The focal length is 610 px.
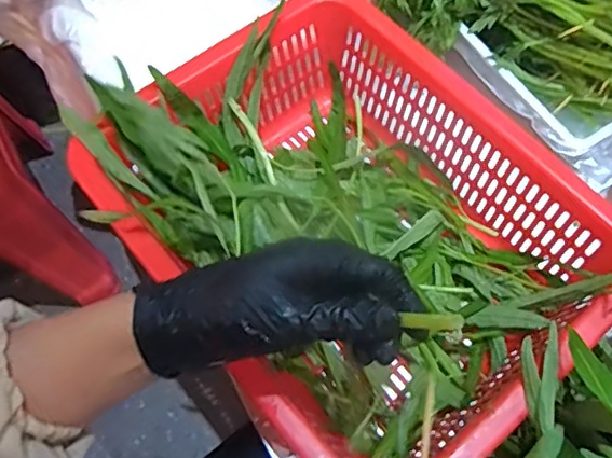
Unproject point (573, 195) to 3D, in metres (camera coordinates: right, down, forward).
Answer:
(0.195, -0.024, 0.435)

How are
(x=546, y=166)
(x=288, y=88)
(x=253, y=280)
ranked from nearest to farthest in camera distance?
(x=253, y=280), (x=546, y=166), (x=288, y=88)

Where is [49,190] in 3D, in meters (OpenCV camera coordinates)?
(-0.508, -0.077, 1.266)

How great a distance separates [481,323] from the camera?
18.44 inches

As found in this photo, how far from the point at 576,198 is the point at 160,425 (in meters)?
0.81

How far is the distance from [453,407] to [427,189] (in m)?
0.19

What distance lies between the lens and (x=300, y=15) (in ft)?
1.71

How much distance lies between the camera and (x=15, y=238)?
0.89 m

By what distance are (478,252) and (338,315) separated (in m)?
0.25

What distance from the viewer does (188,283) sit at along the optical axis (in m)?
0.31

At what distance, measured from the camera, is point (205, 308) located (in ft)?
0.97

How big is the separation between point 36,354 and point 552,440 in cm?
28.9

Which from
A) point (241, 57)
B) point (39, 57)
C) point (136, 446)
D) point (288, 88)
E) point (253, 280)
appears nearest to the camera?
point (253, 280)

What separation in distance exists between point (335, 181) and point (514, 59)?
0.679 feet

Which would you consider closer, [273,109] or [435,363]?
[435,363]

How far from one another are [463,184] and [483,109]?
7.3 centimetres

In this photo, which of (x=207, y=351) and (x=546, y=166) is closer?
(x=207, y=351)

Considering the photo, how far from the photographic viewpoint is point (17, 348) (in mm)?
319

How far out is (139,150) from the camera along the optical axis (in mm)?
470

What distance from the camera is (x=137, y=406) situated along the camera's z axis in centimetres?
103.7

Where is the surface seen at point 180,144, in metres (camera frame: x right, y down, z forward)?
(-0.088, -0.060, 0.446)

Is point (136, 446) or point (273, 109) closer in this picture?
point (273, 109)

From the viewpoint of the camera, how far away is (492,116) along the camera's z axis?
467 millimetres
